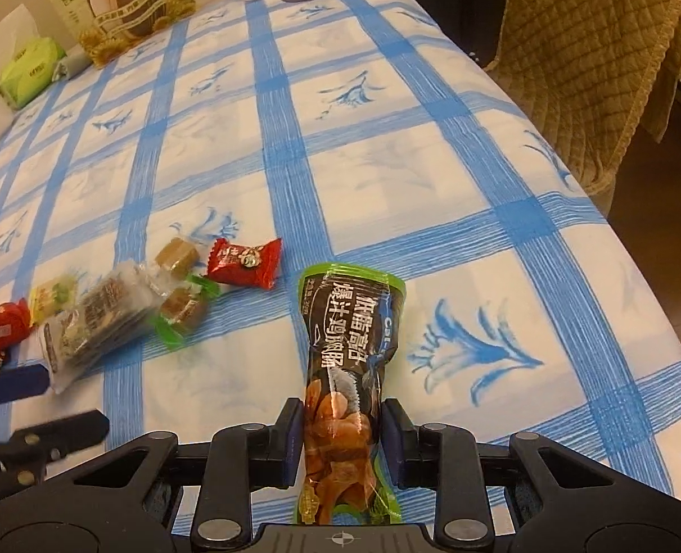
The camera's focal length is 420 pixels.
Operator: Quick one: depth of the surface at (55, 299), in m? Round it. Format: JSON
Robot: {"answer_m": 0.24}
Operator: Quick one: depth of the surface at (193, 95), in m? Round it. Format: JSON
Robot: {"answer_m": 0.36}
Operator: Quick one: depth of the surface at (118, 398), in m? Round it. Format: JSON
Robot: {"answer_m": 0.20}
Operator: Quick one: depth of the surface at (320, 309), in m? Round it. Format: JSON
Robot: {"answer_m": 0.16}
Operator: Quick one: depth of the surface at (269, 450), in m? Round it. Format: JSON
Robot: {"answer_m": 0.09}
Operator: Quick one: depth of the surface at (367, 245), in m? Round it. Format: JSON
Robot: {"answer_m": 0.22}
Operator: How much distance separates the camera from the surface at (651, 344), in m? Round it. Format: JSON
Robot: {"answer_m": 0.16}
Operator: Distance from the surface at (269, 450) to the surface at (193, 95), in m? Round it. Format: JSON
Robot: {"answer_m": 0.37}
